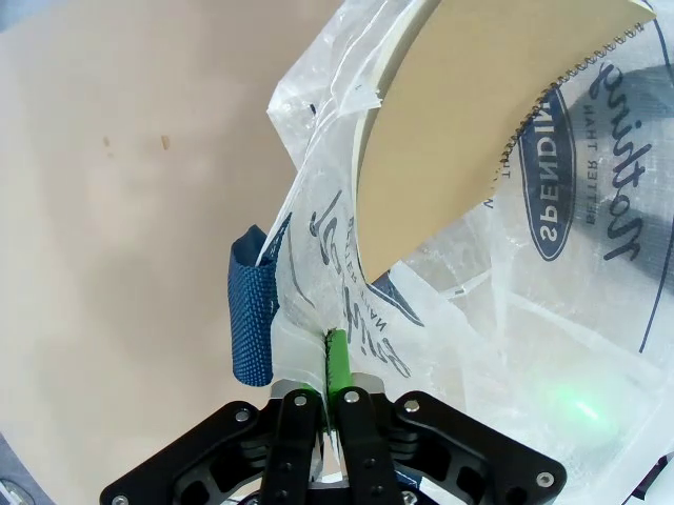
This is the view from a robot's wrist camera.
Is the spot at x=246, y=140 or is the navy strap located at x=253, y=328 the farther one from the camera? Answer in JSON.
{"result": "spot at x=246, y=140"}

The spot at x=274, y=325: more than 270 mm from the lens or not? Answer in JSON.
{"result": false}

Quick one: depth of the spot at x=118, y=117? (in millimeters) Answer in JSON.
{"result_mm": 279}

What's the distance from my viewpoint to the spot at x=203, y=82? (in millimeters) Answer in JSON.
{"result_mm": 291}

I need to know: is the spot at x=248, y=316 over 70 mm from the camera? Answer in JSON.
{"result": true}

